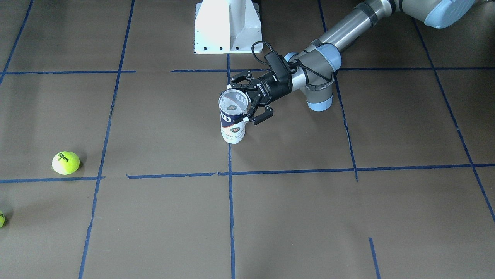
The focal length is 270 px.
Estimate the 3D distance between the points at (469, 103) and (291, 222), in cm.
81.1
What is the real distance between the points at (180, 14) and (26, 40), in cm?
58.8
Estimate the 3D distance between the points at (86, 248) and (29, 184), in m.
0.273
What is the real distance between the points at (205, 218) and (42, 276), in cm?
44.0
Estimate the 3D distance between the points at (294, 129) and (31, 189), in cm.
82.5
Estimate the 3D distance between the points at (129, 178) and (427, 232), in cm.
90.5
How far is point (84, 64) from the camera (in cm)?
97.6
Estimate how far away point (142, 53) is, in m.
1.012
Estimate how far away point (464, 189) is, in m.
0.848
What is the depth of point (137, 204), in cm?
78.4
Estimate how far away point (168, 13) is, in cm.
110.4
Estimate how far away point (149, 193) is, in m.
0.798
